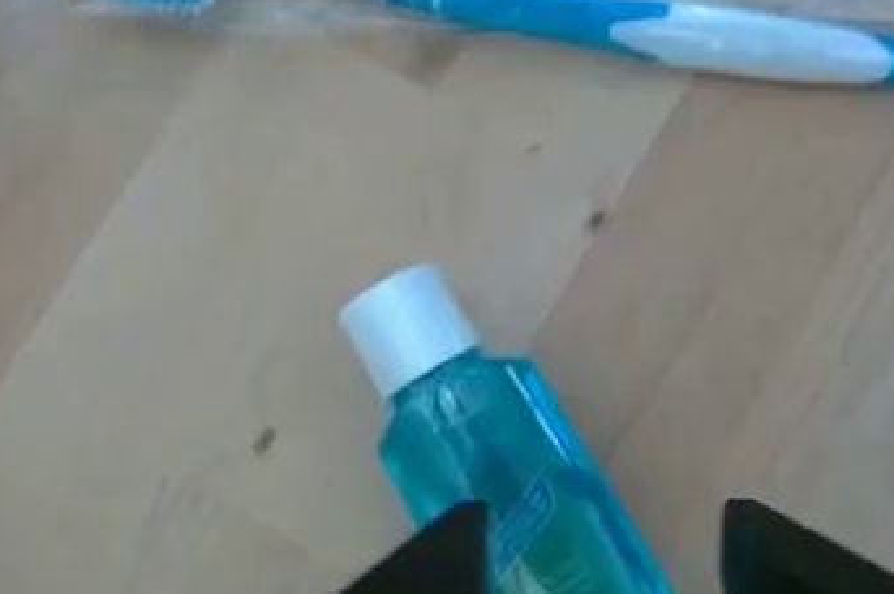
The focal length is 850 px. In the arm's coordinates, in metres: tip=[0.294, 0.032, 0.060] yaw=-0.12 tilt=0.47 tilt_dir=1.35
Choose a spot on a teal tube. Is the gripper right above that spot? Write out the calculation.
Teal tube: at (517, 530)
Going straight down, the gripper lands at: (567, 514)
Offset right in the picture ≈ -0.009 m
Offset up in the picture ≈ -0.002 m
Picture right, in the arm's axes = (cos(yaw), sin(yaw)) = (cos(-0.12), sin(-0.12)) = (0.993, -0.120)
Picture up, in the arm's axes = (-sin(yaw), cos(yaw)) = (0.120, 0.993)
Move = offset right · picture right + offset up · picture up = -0.009 · (0.993, -0.120) + (-0.002) · (0.120, 0.993) = (-0.009, -0.001) m
Goal = tip + move = (0.294, 0.032) + (-0.009, -0.001) = (0.285, 0.031) m
Length of the move = √((-0.009)² + (-0.001)²) = 0.009 m
Lined up (within 0.02 m)? 0.009 < 0.02, so yes
